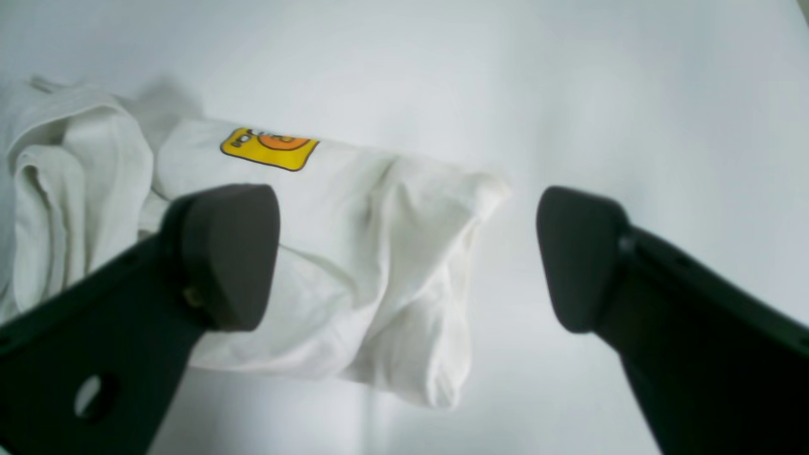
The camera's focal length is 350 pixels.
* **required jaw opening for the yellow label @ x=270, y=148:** 2.8 cm
